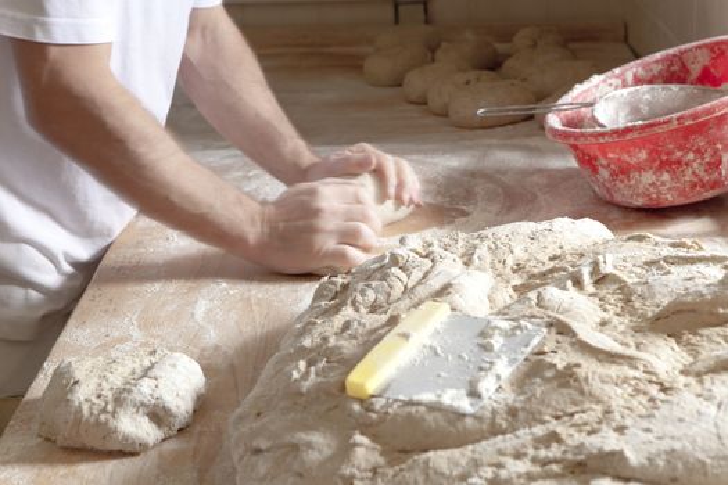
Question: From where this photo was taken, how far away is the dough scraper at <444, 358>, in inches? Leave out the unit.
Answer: 46.0

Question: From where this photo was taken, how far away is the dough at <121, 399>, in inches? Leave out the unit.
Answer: 50.3

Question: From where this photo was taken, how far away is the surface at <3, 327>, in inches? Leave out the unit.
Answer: 63.2

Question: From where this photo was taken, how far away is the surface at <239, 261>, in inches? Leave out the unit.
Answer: 63.1

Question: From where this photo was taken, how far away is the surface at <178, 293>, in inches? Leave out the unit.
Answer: 60.3

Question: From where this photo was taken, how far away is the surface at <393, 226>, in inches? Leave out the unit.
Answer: 65.7

